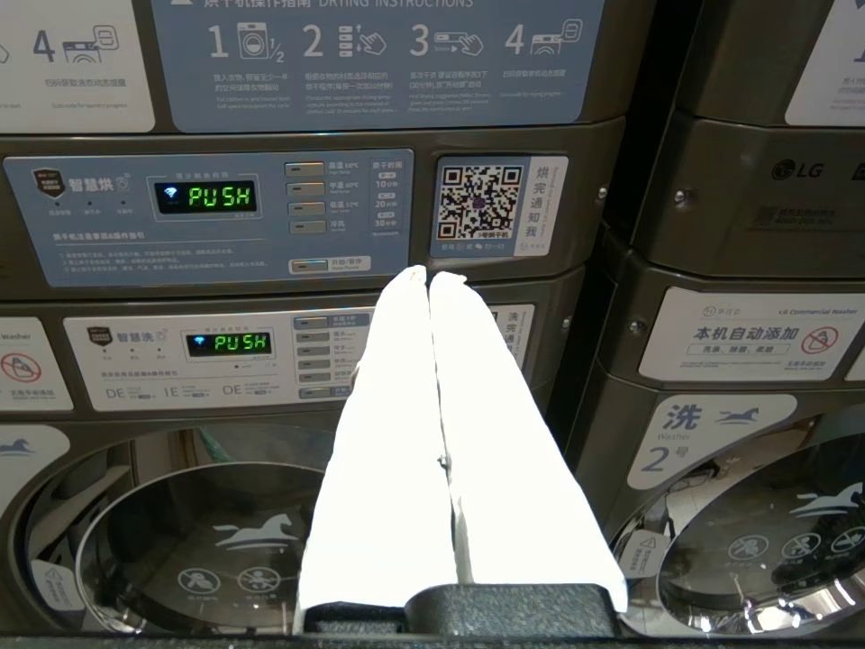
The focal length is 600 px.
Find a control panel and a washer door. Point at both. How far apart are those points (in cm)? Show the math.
Control panel: pixel (211, 216), depth ≈ 43.4 cm
Washer door: pixel (220, 540), depth ≈ 70.7 cm
Offset across the image ≈ 33.8 cm
Depth offset = 70.7 − 43.4 = 27.3 cm
Distance = √(offset across the image² + depth offset²) = √(33.8² + 27.3²) = 43.4 cm
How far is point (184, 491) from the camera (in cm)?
65.4
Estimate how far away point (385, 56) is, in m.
0.38
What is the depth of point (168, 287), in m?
0.47
